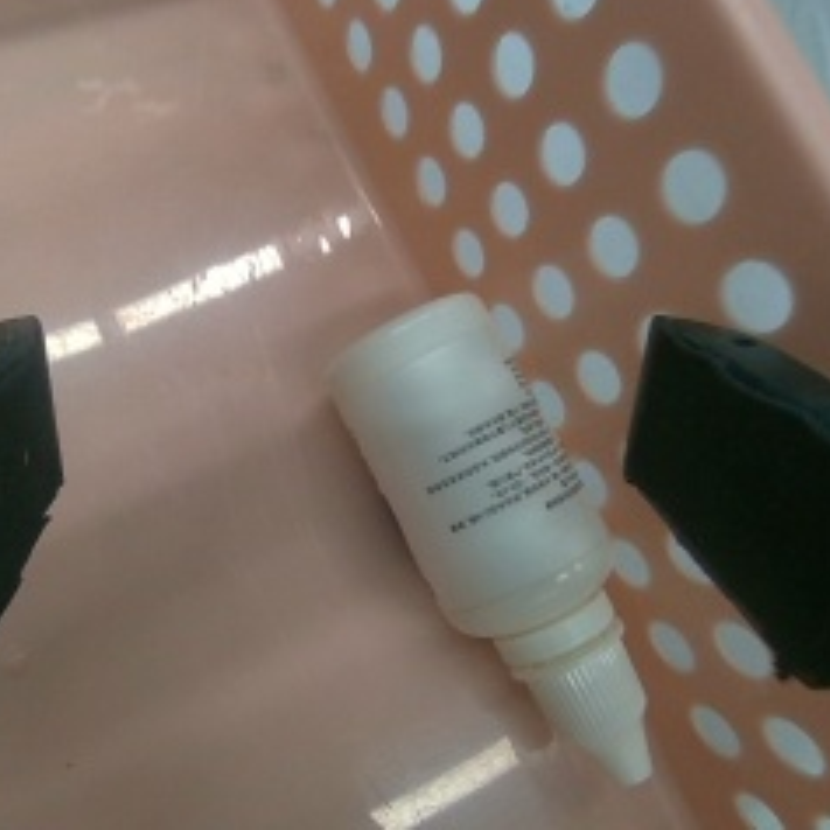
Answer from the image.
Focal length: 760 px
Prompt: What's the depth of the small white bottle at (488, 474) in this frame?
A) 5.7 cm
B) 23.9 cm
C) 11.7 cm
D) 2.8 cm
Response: C

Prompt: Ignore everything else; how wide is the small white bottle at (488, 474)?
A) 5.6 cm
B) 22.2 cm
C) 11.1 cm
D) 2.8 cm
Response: D

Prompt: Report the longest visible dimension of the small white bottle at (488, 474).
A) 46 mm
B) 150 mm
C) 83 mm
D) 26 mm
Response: C

